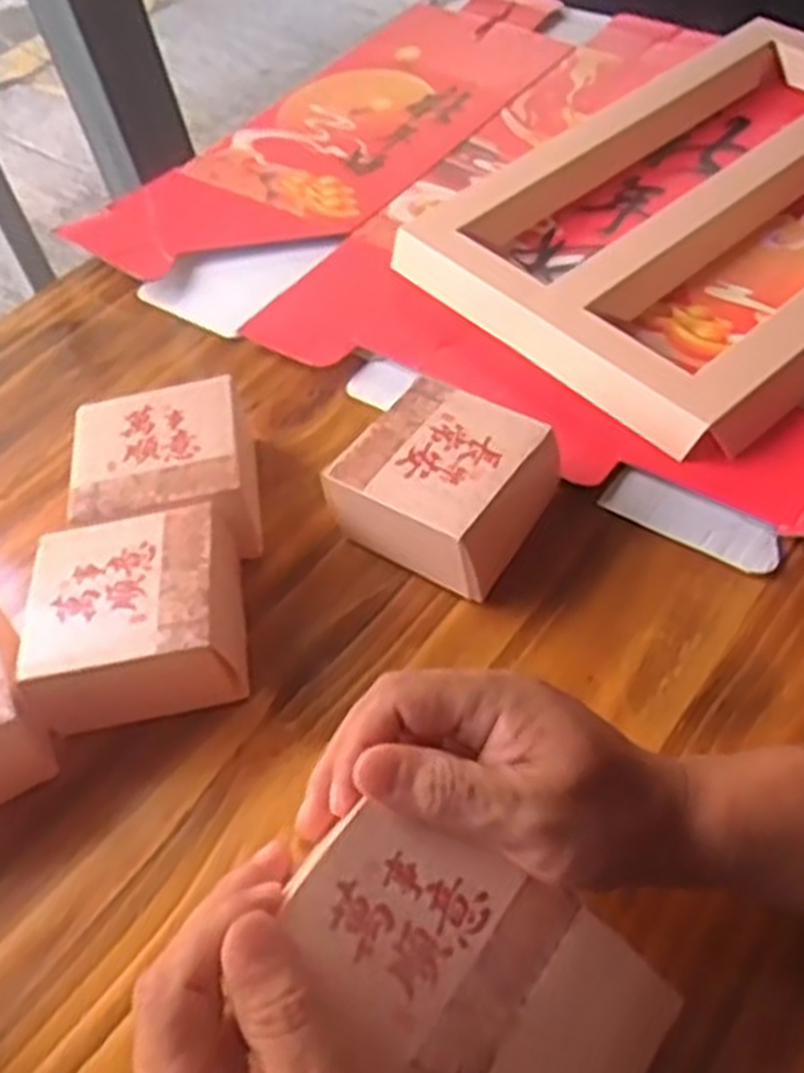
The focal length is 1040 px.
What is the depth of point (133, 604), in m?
0.462
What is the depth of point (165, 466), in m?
0.529
